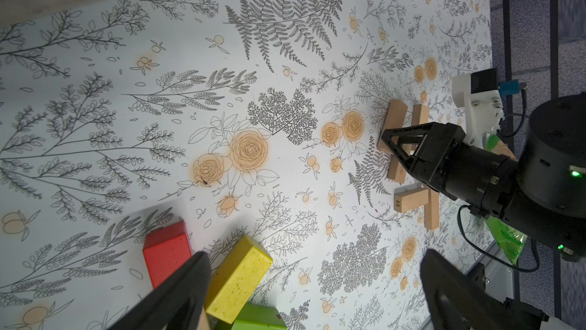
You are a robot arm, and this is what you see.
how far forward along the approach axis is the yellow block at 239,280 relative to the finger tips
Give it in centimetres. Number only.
5.8
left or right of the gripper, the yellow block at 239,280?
left
